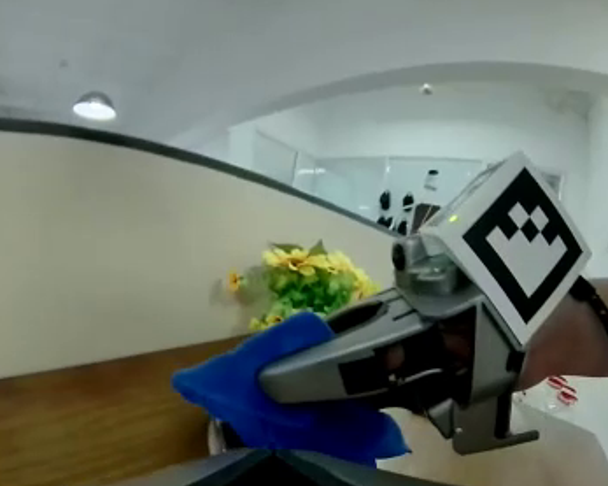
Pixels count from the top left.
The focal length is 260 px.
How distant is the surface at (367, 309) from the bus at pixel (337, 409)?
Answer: Not in this picture.
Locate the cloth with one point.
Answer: (240, 397)
